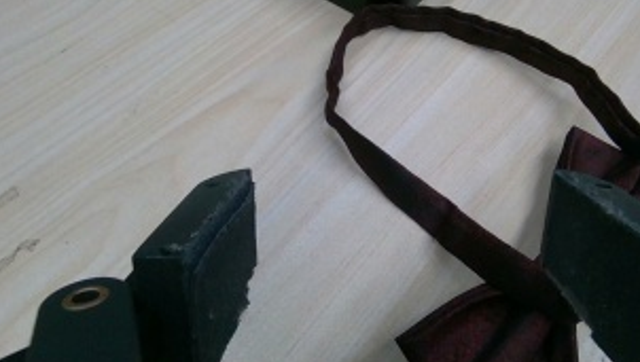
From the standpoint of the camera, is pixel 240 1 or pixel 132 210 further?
pixel 240 1

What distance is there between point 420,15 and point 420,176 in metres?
0.088

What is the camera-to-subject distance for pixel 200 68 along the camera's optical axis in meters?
0.222

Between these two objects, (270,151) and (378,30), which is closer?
(270,151)

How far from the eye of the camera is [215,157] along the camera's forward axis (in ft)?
0.639

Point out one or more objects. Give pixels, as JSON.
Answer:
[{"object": "dark bow tie", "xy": [505, 352]}]

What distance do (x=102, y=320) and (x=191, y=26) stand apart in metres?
0.202

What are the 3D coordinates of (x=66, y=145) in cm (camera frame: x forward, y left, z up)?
(20.4, 10.7, 1.5)

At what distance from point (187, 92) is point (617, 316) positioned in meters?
0.190

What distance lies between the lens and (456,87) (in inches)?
8.11

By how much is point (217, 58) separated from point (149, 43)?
1.45 inches

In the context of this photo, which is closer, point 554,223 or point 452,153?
point 554,223

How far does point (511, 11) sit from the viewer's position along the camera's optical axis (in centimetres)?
23.0

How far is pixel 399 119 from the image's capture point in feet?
0.652

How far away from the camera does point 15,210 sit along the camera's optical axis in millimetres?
189

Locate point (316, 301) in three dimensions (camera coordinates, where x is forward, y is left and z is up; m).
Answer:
(0.161, 0.001, -0.042)

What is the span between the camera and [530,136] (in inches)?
7.46

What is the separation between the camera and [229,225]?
0.272 feet
